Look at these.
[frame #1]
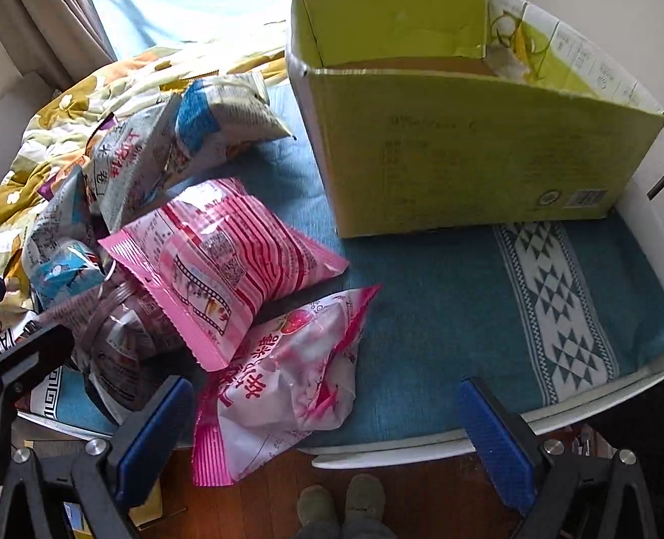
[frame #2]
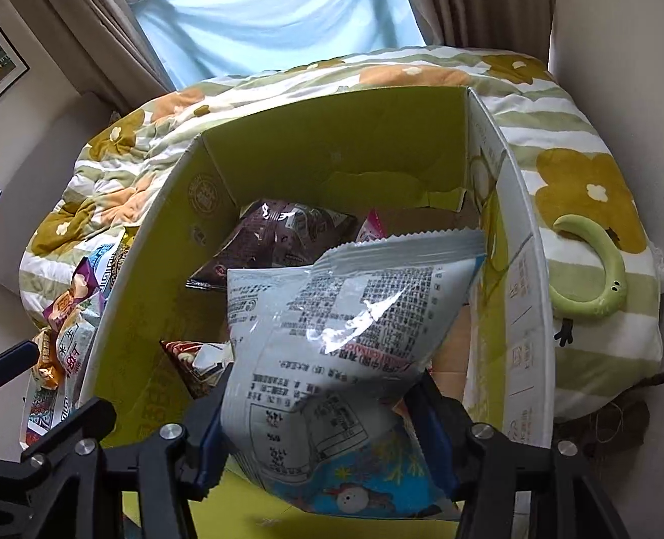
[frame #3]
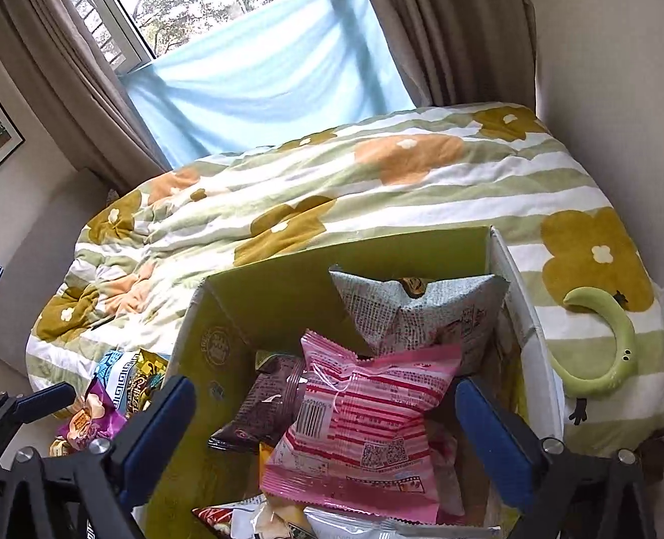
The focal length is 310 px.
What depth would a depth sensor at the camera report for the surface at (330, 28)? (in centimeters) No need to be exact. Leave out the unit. 96
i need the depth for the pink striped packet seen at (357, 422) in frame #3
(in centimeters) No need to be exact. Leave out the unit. 15
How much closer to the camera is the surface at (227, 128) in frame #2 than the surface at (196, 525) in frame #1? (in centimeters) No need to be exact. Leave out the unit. 43
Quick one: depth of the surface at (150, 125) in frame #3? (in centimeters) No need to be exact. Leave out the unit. 126
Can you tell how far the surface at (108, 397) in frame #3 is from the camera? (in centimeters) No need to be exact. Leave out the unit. 32
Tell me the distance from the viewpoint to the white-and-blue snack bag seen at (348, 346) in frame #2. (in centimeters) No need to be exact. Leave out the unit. 8
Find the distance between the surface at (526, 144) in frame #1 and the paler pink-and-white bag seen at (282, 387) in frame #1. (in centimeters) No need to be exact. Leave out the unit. 16
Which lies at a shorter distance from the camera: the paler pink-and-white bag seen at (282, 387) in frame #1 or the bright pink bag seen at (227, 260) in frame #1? paler pink-and-white bag
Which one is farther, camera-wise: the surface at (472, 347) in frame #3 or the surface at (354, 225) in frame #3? surface at (354, 225) in frame #3
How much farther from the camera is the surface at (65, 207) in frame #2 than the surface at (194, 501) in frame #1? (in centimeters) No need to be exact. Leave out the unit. 14
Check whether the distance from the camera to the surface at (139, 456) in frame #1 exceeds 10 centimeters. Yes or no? No.
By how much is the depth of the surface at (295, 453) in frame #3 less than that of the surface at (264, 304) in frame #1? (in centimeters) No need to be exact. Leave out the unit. 3
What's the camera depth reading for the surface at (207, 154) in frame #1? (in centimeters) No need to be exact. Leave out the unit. 24
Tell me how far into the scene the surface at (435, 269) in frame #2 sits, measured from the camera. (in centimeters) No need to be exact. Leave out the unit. 9
